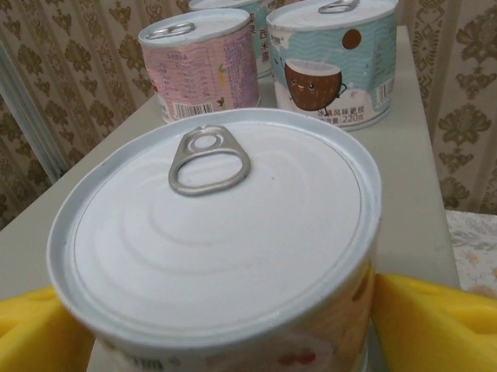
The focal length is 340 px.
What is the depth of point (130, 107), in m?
0.736
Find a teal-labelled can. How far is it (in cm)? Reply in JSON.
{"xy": [331, 42], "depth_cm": 17.4}
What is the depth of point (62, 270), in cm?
7.0
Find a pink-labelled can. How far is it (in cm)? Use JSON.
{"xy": [198, 53], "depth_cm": 20.0}
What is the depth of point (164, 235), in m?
0.072
